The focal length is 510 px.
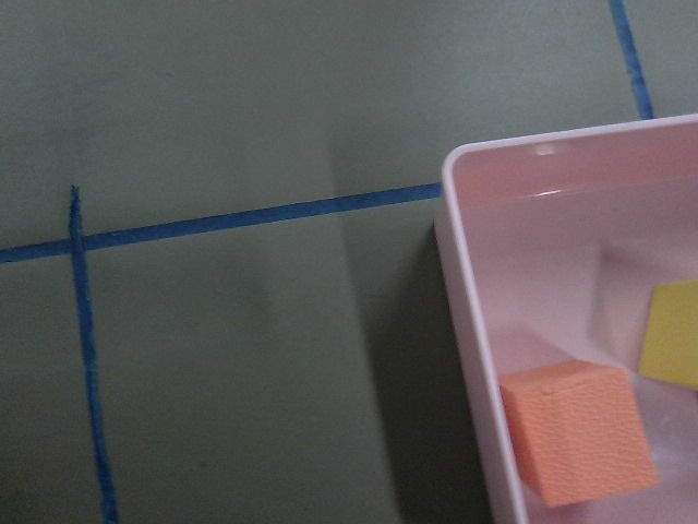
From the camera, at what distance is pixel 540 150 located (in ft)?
0.847

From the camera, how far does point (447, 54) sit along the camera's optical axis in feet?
1.173

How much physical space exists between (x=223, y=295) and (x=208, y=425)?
0.084m

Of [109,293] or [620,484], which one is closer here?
[620,484]

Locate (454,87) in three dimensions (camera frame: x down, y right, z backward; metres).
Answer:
(-0.124, 0.073, -0.354)

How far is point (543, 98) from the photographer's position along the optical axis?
1.159ft

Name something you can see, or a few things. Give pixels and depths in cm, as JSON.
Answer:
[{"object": "orange block", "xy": [578, 431], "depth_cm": 27.0}]

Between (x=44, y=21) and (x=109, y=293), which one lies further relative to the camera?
(x=44, y=21)

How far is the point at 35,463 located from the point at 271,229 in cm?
21.3

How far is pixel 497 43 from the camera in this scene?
0.358 metres

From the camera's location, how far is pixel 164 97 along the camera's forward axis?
35.4 cm

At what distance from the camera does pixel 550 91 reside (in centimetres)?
35.4

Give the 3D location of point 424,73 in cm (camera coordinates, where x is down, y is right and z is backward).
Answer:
(-13.4, 5.3, -35.6)

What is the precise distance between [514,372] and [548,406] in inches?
2.23

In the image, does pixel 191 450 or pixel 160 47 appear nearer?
pixel 191 450

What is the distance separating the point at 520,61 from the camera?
14.04 inches

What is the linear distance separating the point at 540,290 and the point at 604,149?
0.103 m

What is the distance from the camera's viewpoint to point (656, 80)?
0.358 m
